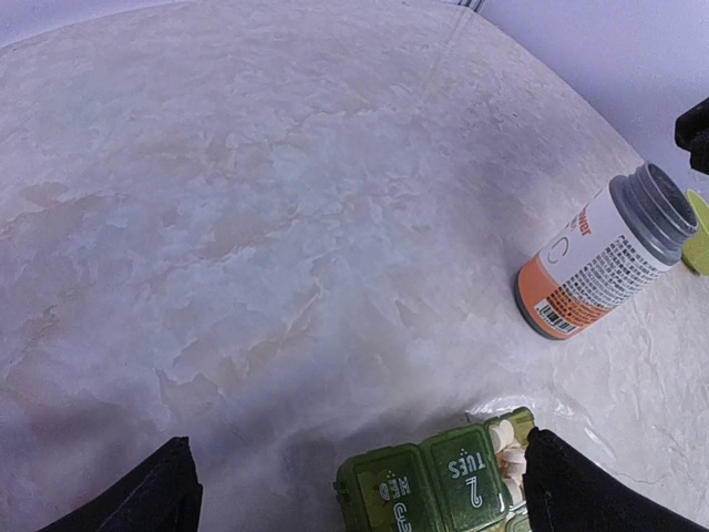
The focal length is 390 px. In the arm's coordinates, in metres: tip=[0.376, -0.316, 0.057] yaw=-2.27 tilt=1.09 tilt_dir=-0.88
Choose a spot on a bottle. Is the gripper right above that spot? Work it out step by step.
Bottle: pixel (626, 237)
Spot straight below the gripper: (334, 469)
Gap right in the image ≈ 0.115 m
Gap up in the image ≈ 0.079 m
Image right, in the arm's axes = (cos(yaw), sin(yaw)) = (cos(-2.27), sin(-2.27)) = (-0.644, -0.765)
Image up, in the arm's axes = (-sin(yaw), cos(yaw)) = (0.765, -0.644)
Move = gap right · image right + gap up · image up = 0.115 · (-0.644, -0.765) + 0.079 · (0.765, -0.644) = (-0.014, -0.139) m
Target = tip + move = (0.376, -0.316) + (-0.014, -0.139) = (0.362, -0.455) m
Length of the move = √((-0.014)² + (-0.139)²) = 0.140 m
Lined up (within 0.02 m)? 0.140 ≥ 0.02, so no
